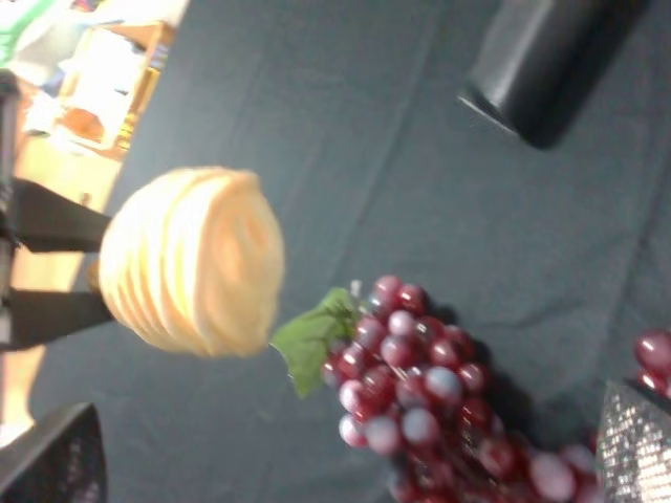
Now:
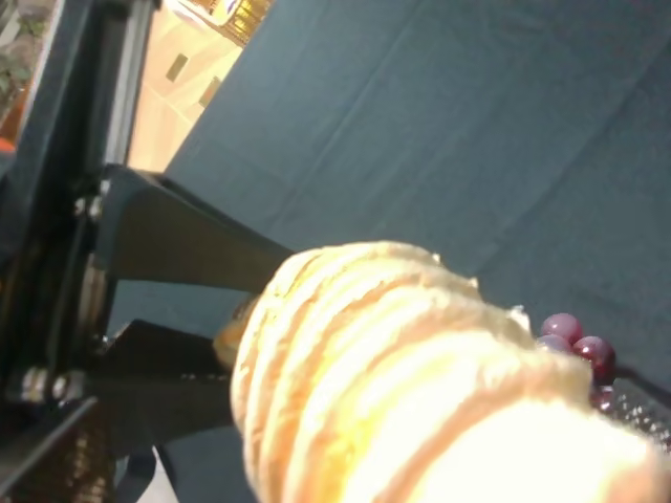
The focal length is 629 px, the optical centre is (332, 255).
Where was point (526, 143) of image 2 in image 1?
[346, 165]
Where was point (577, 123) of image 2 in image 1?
[377, 141]
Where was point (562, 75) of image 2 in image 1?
[361, 111]
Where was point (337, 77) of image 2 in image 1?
[202, 156]
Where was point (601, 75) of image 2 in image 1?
[386, 104]
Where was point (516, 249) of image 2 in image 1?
[353, 244]
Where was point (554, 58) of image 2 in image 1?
[354, 100]
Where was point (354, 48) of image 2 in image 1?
[212, 131]
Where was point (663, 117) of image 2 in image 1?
[430, 122]
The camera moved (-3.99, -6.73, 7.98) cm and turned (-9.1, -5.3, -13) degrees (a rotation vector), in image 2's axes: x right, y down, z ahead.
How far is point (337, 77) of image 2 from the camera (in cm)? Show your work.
In image 1: (202, 156)
Lens distortion: small
With the camera's turn undone = (202, 156) rotated by (9.1, 5.3, 13) degrees = (295, 32)
Disparity in y = 32 - 77 = -45 px
Pixels from centre = 32 - 255 = -223 px
Depth = (focal length * move down - pixels from centre * move ahead) / disparity = (629 * (-6.73) - (-223) * 7.98) / (-45) = (-4233.17 - (-1779.54)) / (-45) = -2453.63 / (-45) = 54.5 cm
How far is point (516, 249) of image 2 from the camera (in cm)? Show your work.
In image 1: (353, 244)
Lens distortion: small
With the camera's turn undone = (353, 244) rotated by (9.1, 5.3, 13) degrees = (425, 155)
Disparity in y = 155 - 249 = -94 px
Pixels from centre = 155 - 255 = -100 px
Depth = (focal length * move down - pixels from centre * move ahead) / disparity = (629 * (-6.73) - (-100) * 7.98) / (-94) = (-4233.17 - (-798)) / (-94) = -3435.17 / (-94) = 36.5 cm
